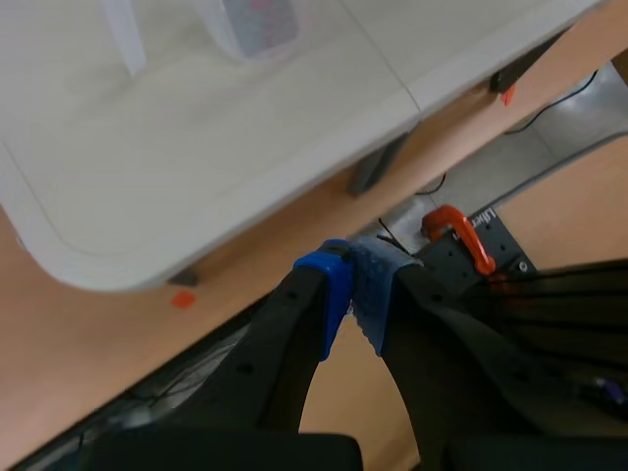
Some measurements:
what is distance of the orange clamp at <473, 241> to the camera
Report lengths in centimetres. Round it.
46 centimeters
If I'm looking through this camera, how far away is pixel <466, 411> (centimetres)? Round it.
7 centimeters
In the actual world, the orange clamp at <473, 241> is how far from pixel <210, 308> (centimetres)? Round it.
32 centimeters
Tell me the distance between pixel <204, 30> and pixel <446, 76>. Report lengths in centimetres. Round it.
18 centimeters
